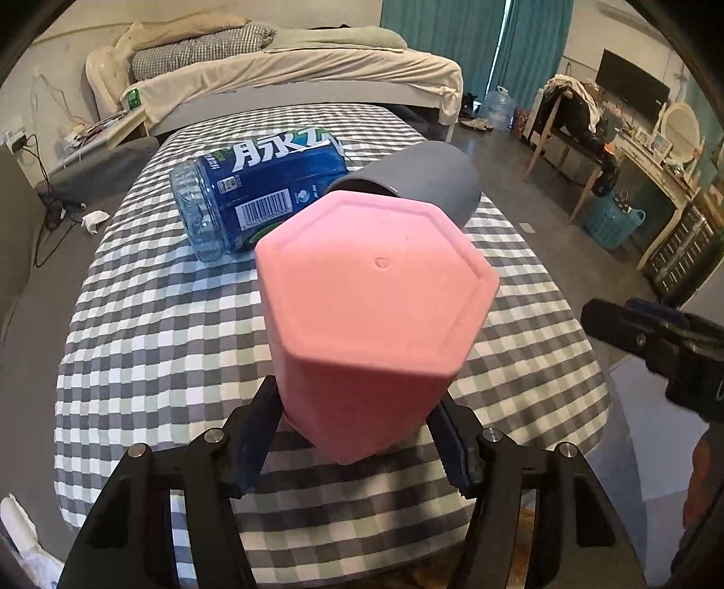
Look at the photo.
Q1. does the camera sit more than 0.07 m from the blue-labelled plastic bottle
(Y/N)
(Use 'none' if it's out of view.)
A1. Y.

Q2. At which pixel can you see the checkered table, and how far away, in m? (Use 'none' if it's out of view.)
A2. (150, 345), 0.134 m

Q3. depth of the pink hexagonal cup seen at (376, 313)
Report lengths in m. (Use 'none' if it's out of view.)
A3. 0.052

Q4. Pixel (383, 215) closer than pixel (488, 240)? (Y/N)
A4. Y.

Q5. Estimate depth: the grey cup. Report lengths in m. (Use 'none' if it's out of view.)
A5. 0.133

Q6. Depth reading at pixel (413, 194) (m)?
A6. 0.118

